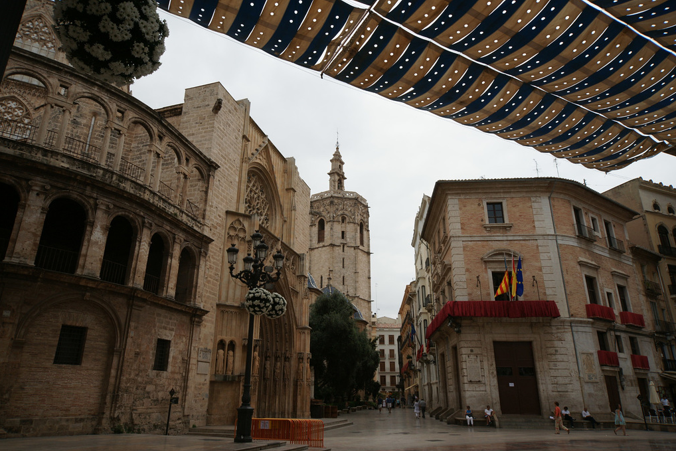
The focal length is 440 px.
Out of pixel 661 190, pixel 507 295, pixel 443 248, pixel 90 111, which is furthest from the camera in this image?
pixel 661 190

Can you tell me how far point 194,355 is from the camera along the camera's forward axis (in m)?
17.4

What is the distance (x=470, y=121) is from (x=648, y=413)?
82.5 ft

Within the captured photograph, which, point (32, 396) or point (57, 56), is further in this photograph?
point (57, 56)

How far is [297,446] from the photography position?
11.0 m

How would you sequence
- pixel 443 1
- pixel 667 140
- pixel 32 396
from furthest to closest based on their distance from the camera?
1. pixel 32 396
2. pixel 667 140
3. pixel 443 1

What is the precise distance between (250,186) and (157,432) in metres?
14.2

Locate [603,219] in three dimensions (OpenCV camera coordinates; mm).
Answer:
(15856, -355, 26324)

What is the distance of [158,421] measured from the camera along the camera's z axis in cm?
1494

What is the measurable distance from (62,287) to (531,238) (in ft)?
68.1

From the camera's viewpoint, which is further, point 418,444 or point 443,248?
point 443,248

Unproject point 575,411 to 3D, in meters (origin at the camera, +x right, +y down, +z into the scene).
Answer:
(10.67, 8.36, 19.83)

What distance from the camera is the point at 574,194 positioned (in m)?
24.3

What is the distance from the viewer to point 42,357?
12.1 meters

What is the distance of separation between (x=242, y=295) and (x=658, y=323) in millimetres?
25376

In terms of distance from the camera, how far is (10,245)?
469 inches

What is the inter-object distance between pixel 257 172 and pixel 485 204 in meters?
13.1

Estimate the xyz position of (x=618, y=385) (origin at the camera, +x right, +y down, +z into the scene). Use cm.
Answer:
(1384, 789, 2176)

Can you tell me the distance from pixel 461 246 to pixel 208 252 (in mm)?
12750

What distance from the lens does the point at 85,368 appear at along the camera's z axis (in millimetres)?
13122

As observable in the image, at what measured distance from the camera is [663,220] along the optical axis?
33.3m

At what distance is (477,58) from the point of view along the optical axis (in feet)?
12.5
